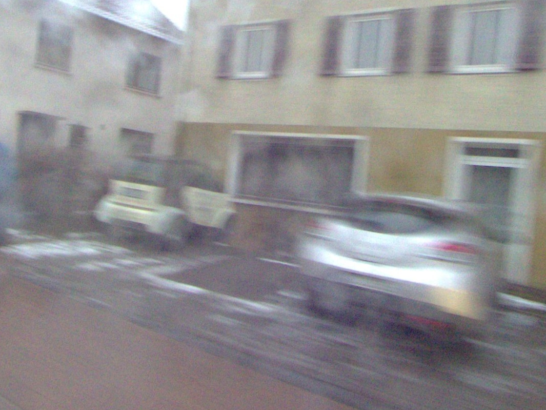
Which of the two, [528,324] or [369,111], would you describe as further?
[369,111]

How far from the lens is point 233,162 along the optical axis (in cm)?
1177

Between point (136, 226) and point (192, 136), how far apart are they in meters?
4.53

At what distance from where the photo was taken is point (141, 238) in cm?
851

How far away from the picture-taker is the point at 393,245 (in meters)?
4.70

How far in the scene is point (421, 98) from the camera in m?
9.75

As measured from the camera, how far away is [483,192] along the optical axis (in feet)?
31.5

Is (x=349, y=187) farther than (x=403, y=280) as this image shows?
Yes

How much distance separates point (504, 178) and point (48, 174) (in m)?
8.27

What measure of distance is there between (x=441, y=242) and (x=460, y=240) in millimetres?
203

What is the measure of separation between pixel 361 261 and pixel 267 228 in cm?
612

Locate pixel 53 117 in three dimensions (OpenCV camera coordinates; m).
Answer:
(-6.83, -2.60, 15.16)

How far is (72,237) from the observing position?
8730 millimetres

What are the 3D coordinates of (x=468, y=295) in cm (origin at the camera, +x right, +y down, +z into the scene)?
(171, 76, 461)

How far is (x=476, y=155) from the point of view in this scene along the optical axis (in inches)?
378

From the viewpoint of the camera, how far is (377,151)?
10133 mm

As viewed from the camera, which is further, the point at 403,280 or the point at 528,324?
the point at 528,324

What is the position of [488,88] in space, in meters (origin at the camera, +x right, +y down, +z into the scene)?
(3.81, -2.00, 9.19)

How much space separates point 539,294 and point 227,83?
300 inches

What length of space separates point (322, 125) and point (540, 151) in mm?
4042

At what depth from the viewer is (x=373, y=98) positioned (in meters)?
10.2

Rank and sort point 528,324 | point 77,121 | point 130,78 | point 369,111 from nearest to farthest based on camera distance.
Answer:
point 528,324
point 369,111
point 77,121
point 130,78

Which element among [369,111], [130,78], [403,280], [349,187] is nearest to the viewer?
[403,280]
